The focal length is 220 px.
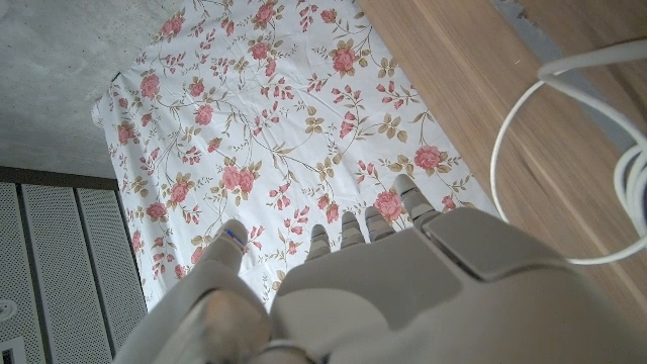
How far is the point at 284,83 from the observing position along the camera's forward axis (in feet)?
1.902

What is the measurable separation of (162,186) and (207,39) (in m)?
0.430

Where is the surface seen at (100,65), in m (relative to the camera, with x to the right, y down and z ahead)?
(-0.855, -0.441, 0.883)

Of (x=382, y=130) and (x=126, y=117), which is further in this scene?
(x=126, y=117)

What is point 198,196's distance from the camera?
599mm

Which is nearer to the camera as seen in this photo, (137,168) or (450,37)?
(450,37)

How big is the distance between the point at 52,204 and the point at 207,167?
1.146 m

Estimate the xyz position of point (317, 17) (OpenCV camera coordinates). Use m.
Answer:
(-0.001, -0.399, 0.575)

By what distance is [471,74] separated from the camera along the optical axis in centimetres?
28.7

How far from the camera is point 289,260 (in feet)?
1.647

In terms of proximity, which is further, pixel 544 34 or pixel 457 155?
pixel 457 155

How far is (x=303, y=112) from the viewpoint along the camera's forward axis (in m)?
0.550

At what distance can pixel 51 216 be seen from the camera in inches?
42.80

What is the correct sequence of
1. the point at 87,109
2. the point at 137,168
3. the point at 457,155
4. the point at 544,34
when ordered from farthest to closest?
the point at 87,109, the point at 137,168, the point at 457,155, the point at 544,34

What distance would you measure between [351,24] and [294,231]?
471 mm

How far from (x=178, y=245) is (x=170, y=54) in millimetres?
572

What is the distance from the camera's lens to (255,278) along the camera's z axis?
51.9cm

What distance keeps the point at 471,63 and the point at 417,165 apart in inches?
8.10

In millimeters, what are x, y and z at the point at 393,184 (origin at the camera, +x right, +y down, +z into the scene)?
(155, -5, 463)

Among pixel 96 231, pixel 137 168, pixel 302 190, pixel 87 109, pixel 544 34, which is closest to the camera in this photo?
pixel 544 34

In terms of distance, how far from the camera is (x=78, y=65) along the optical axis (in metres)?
0.849

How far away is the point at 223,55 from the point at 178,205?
418mm

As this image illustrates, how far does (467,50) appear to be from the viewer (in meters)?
0.273
